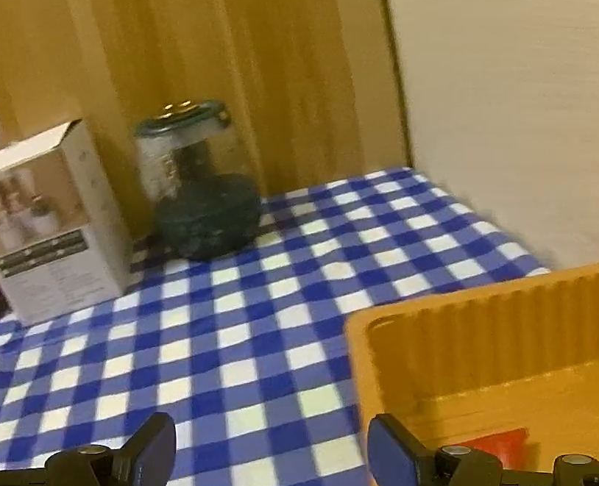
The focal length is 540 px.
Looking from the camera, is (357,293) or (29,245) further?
(29,245)

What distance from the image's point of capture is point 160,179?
22.18 inches

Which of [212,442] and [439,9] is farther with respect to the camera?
[439,9]

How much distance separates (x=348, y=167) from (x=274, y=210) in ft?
0.399

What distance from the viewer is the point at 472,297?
34.5 centimetres

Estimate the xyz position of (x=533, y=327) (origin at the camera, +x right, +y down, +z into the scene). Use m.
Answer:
(0.158, 0.054, 0.343)

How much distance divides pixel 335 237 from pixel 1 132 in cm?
42.9

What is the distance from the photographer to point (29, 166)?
1.644 ft

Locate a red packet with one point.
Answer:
(497, 443)

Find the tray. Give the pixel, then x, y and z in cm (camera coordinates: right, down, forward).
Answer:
[478,296], at (11.6, 3.3, 34.3)

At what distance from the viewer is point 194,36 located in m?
0.624

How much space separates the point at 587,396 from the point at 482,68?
0.323 meters

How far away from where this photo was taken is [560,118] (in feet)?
1.316

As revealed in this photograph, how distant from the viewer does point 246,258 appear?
0.599 meters

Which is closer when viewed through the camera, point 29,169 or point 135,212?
point 29,169

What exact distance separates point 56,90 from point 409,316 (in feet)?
1.660

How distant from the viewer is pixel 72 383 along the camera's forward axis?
457 mm

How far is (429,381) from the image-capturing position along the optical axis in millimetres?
353

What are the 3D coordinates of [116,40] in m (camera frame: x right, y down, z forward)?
(-0.214, -0.247, 0.603)
